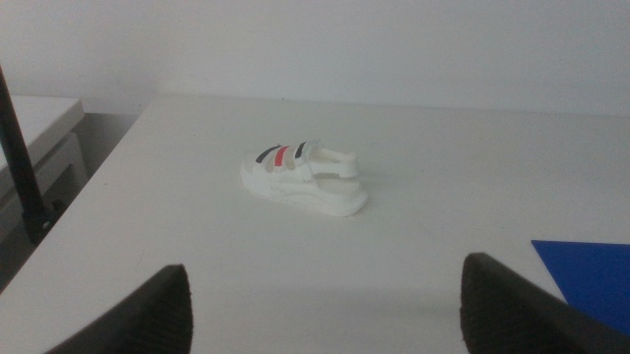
Does the shoe at (x=303, y=179) lie on the left-hand or right-hand side of the gripper? Answer in a sentence. If it isn't there, say 'none'. I'm going with left.
